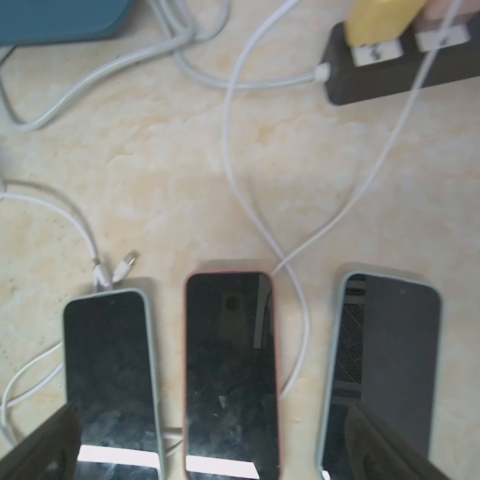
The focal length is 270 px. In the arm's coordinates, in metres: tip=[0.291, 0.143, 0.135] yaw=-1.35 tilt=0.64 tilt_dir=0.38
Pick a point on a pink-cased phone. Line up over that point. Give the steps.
Pink-cased phone: at (230, 365)
Going straight down, the gripper lands at: (234, 347)
Offset right in the picture ≈ -0.003 m
Offset up in the picture ≈ -0.013 m
Picture right, in the arm's axes = (cos(yaw), sin(yaw)) = (cos(-1.35), sin(-1.35)) = (0.219, -0.976)
Picture up, in the arm's axes = (-sin(yaw), cos(yaw)) = (0.976, 0.219)
Move = offset right · picture right + offset up · picture up = -0.003 · (0.219, -0.976) + (-0.013) · (0.976, 0.219) = (-0.013, 0.000) m
Goal = tip + move = (0.291, 0.143) + (-0.013, 0.000) = (0.278, 0.143) m
Length of the move = √((-0.013)² + 0.000²) = 0.013 m
Lined up to begin with (within 0.02 m)? 0.013 < 0.02, so yes
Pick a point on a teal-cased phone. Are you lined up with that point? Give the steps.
Teal-cased phone: at (109, 365)
Going straight down, the gripper lands at: (234, 347)
Offset right in the picture ≈ -0.100 m
Offset up in the picture ≈ -0.016 m
Picture right, in the arm's axes = (cos(yaw), sin(yaw)) = (cos(-1.35), sin(-1.35)) = (0.219, -0.976)
Picture up, in the arm's axes = (-sin(yaw), cos(yaw)) = (0.976, 0.219)
Move = offset right · picture right + offset up · picture up = -0.100 · (0.219, -0.976) + (-0.016) · (0.976, 0.219) = (-0.038, 0.094) m
Goal = tip + move = (0.291, 0.143) + (-0.038, 0.094) = (0.253, 0.237) m
Length of the move = √((-0.038)² + 0.094²) = 0.101 m
Lined up (within 0.02 m)? 0.101 ≥ 0.02, so no
